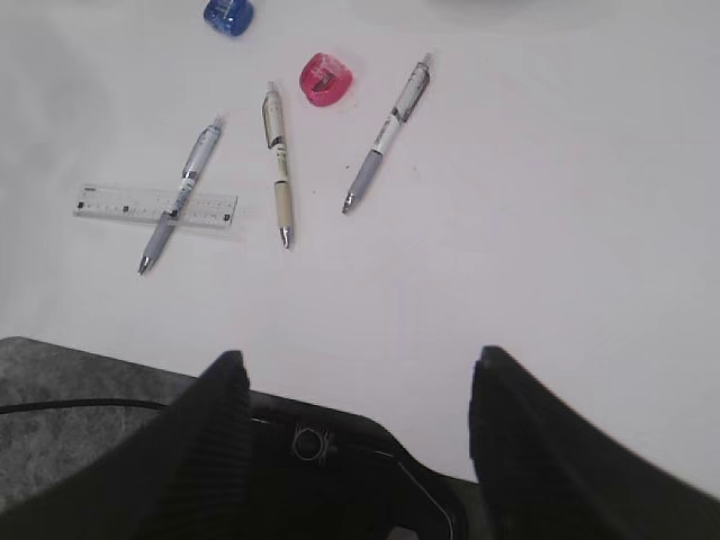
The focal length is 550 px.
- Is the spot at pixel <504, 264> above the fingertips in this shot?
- Yes
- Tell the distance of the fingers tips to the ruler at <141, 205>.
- Approx. 40.4 cm
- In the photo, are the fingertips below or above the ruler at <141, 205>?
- Below
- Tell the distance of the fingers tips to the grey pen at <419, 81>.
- Approx. 36.4 cm
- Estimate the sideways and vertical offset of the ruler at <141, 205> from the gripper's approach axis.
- 17.8 cm to the left and 8.9 cm down
